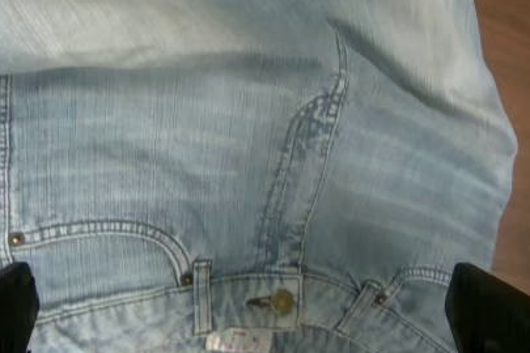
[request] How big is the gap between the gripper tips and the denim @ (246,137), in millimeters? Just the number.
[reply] 208
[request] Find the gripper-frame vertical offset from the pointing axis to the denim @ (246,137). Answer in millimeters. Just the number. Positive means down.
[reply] 62
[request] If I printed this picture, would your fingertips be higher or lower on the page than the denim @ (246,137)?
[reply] lower
